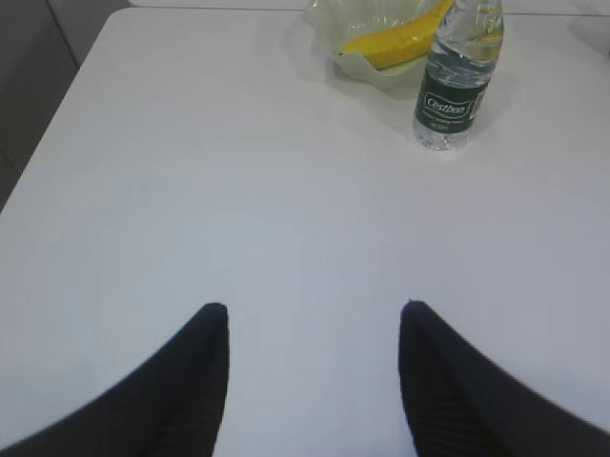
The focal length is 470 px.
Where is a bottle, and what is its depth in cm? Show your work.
Location: (464, 54)
Edges: (427, 63), (488, 81)
Size in pixels = √((488 − 427)² + (81 − 63)²) = 64 px
Real size ≈ 5.6 cm
Distance from the camera = focal length × real size ÷ size in pixels = 470 × 5.6 ÷ 64 = 41.1 cm
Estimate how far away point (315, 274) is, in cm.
38.6
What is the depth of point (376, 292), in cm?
37.5
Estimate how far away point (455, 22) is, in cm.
39.0
